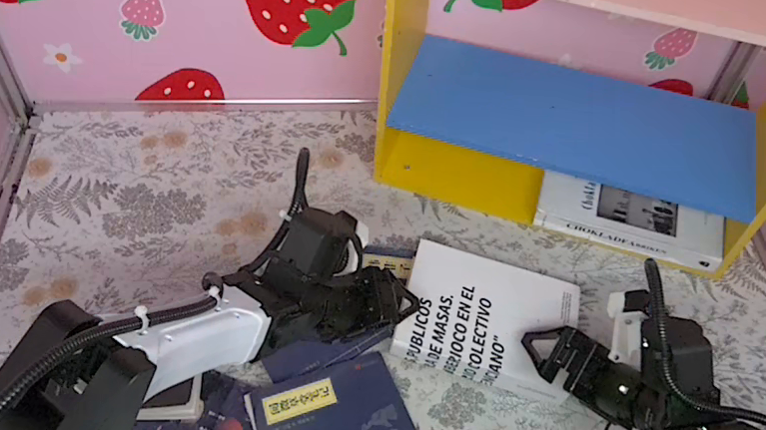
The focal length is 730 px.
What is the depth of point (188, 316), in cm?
58.9
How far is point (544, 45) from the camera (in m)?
1.195
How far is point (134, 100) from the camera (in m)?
1.280
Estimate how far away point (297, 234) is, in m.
0.735
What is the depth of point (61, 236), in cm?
107.8
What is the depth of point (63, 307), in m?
0.519
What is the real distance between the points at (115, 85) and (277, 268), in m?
0.652
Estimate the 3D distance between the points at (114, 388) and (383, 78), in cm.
59.8
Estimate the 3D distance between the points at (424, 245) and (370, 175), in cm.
20.1
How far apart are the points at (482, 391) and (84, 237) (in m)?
0.605
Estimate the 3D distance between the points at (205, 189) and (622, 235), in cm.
62.0
